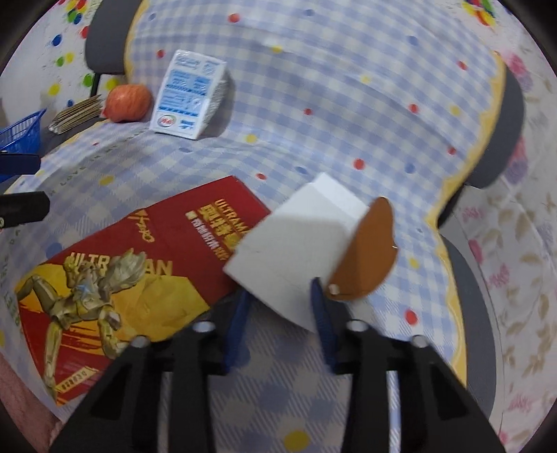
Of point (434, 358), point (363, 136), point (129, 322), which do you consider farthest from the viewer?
point (363, 136)

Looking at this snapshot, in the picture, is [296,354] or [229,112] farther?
[229,112]

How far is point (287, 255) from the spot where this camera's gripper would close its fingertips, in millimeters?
29

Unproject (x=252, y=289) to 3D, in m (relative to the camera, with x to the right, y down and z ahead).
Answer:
(-0.014, 0.030, 0.114)

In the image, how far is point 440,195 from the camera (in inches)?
10.08

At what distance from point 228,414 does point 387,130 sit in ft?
1.042

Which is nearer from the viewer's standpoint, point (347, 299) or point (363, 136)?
point (347, 299)

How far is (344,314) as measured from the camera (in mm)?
89

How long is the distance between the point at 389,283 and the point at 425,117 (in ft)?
0.708

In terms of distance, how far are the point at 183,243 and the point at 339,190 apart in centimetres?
17.1

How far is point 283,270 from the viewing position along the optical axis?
138 millimetres

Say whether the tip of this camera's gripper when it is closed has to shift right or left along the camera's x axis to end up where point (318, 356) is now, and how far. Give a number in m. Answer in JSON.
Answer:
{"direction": "right", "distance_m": 0.023}

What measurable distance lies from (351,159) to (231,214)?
0.201m

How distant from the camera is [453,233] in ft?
1.475

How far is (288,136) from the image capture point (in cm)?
27.1

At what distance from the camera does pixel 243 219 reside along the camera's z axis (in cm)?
15.0

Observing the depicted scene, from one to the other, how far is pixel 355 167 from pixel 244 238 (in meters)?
0.211

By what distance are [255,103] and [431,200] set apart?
29.4cm

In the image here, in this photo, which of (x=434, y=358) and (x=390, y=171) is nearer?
(x=434, y=358)

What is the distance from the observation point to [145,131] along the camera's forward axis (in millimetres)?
222

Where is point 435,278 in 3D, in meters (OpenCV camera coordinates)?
(0.177, 0.049, 0.189)

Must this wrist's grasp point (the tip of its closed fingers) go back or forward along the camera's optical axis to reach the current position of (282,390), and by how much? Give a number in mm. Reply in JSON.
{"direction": "back", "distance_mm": 35}

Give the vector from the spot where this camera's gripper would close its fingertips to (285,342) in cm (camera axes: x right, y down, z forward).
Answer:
(0.3, 2.5, -1.6)

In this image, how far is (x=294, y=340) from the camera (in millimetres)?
115

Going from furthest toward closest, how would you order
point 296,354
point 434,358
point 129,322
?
point 296,354 → point 129,322 → point 434,358

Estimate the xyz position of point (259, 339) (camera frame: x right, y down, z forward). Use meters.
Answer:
(-0.010, 0.058, 0.110)

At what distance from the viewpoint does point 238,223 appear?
146 millimetres
